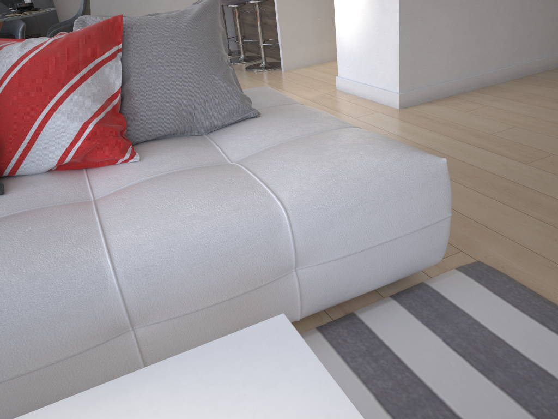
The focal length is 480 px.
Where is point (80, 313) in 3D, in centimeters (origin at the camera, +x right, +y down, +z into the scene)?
(-42, 22, 101)

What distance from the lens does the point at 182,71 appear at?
1594 millimetres

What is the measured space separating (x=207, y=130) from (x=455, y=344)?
1046 mm

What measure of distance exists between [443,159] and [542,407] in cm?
64

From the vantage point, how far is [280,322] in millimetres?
733

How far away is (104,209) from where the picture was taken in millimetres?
1224

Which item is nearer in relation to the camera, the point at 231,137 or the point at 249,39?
the point at 231,137

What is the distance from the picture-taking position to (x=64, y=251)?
1.06 meters

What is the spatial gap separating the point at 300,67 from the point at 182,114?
3218mm

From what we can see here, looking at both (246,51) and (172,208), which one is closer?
(172,208)

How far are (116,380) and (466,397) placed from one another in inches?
31.3

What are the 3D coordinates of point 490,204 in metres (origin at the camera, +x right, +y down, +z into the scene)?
(0.83, -0.02, 1.88)

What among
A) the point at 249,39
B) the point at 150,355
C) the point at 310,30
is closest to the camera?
the point at 150,355

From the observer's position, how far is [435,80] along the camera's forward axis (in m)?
3.16

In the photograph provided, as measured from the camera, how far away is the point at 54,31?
410 centimetres

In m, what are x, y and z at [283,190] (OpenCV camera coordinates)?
(0.01, -0.05, 1.22)

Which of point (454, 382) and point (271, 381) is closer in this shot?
point (271, 381)

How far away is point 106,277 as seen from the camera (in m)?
1.02

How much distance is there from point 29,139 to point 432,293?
1274 mm

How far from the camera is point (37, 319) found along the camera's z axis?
977 millimetres

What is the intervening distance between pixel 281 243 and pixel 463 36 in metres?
2.58

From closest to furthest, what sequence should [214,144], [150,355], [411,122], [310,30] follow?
[150,355] < [214,144] < [411,122] < [310,30]

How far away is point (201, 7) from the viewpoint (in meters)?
1.68
